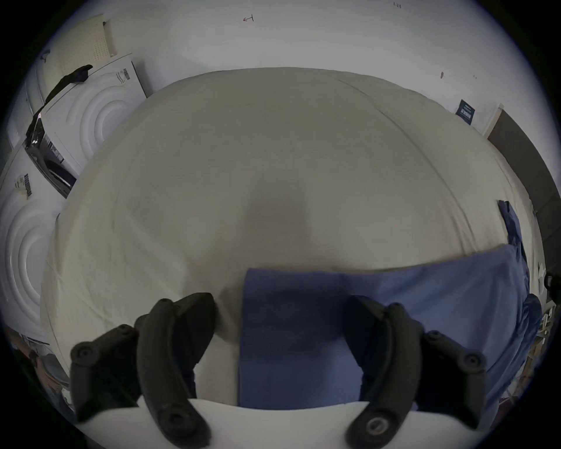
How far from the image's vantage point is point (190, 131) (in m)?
0.22

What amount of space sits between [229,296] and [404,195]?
204 millimetres

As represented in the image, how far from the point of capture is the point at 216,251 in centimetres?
13.7

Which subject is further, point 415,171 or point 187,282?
point 415,171

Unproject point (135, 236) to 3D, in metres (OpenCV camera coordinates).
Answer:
(-0.176, 0.013, 0.150)

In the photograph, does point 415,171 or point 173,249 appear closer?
point 173,249

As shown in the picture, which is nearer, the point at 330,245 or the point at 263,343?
the point at 263,343

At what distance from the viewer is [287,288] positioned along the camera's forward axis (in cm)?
11.6

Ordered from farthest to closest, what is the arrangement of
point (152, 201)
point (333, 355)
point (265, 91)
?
point (265, 91), point (152, 201), point (333, 355)

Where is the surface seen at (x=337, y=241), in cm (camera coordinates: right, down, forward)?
(4.8, 1.3, 13.4)

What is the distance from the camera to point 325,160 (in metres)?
0.18

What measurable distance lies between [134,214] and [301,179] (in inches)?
8.49

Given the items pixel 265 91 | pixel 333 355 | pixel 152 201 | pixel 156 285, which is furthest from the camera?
pixel 265 91

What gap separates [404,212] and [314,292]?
0.13m

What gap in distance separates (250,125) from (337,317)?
25.2 cm

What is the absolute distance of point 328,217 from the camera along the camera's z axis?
0.476 ft

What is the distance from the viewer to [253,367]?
91mm

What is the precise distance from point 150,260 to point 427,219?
30.1cm

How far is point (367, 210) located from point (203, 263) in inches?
6.27

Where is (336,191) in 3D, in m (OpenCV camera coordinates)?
(0.056, -0.034, 0.159)

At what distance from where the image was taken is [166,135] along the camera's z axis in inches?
8.87

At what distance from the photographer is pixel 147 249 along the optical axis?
5.59 inches

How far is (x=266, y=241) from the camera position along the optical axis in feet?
0.45
